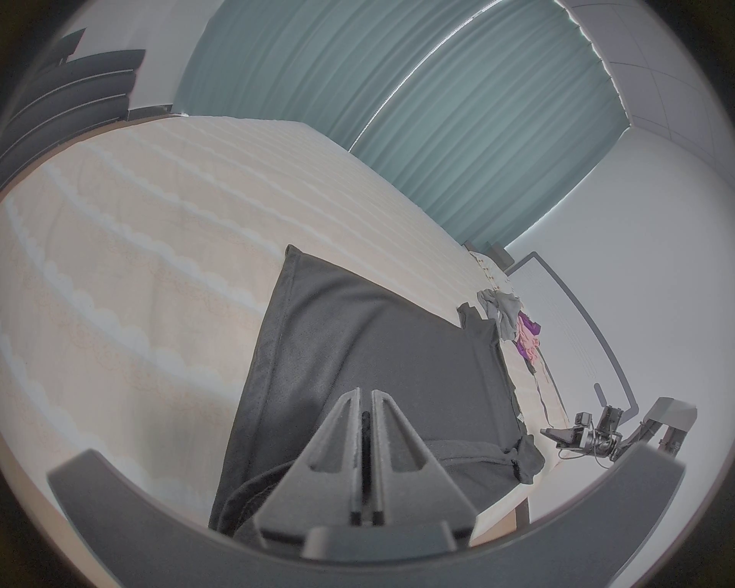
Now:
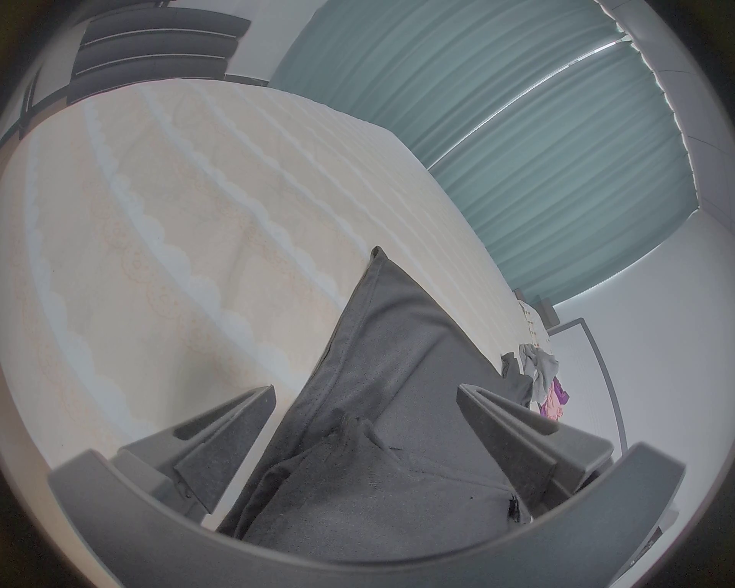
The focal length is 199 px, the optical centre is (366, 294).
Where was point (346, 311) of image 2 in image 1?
[267, 315]
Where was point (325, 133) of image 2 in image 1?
[225, 147]
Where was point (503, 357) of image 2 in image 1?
[459, 309]
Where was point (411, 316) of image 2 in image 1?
[339, 300]
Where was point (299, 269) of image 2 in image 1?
[212, 291]
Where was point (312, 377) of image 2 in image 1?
[246, 384]
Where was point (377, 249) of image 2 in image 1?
[289, 248]
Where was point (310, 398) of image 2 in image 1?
[249, 403]
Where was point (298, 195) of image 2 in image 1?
[201, 220]
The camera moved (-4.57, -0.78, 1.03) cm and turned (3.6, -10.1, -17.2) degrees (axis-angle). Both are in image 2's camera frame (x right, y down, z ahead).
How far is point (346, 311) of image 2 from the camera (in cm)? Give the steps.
Same point in image 1: (267, 315)
Lens distortion: too large to triangulate
Estimated depth ~ 17.2 cm
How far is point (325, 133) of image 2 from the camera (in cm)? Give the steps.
Same point in image 1: (225, 147)
Lens distortion: too large to triangulate
Estimated depth ~ 32.6 cm
